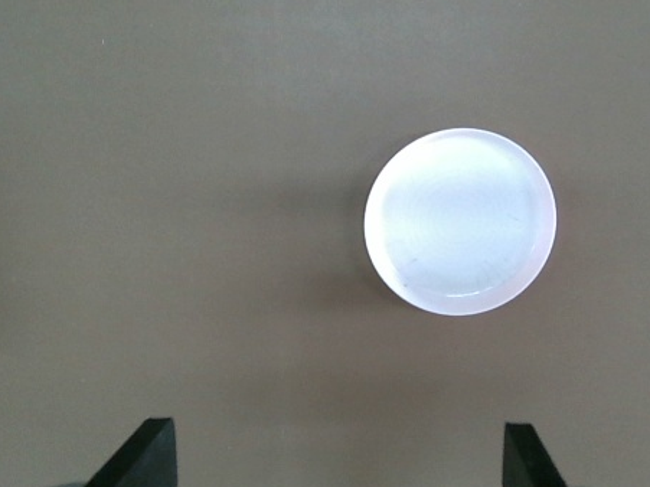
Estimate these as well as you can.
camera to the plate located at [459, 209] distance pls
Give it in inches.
21.7 inches
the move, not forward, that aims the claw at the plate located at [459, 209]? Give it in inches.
3.6 inches to the right, 1.5 inches up
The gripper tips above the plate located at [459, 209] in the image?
no
